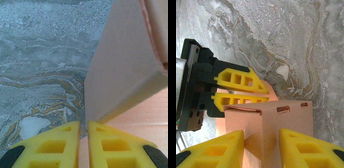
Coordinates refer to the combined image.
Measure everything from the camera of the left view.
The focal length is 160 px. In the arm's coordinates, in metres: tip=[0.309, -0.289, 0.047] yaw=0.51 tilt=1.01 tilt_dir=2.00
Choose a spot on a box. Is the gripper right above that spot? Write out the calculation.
Box: at (123, 65)
Going straight down, the gripper lands at: (78, 138)
Offset right in the picture ≈ 0.009 m
Offset up in the picture ≈ 0.014 m
Picture right, in the arm's axes = (cos(yaw), sin(yaw)) = (cos(0.51), sin(0.51)) = (0.873, 0.488)
Picture up, in the arm's axes = (-sin(yaw), cos(yaw)) = (-0.488, 0.873)
Move = offset right × picture right + offset up × picture up = 0.009 × (0.873, 0.488) + 0.014 × (-0.488, 0.873) = (0.001, 0.017) m
Goal = tip + move = (0.309, -0.289) + (0.001, 0.017) = (0.310, -0.272) m
Distance to move = √(0.001² + 0.017²) = 0.017 m
Lined up (within 0.02 m)? 0.017 < 0.02, so yes
